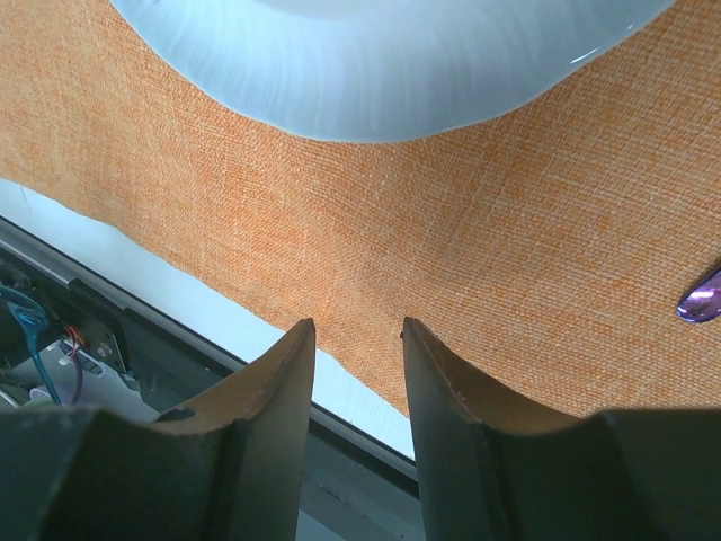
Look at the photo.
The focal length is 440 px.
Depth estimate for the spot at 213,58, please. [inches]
5.4 inches

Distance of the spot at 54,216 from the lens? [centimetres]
34.6 centimetres

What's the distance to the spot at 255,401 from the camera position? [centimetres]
7.9 centimetres

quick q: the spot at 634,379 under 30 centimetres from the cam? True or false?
True

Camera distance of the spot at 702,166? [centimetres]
12.1 centimetres

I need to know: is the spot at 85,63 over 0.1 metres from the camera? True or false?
True

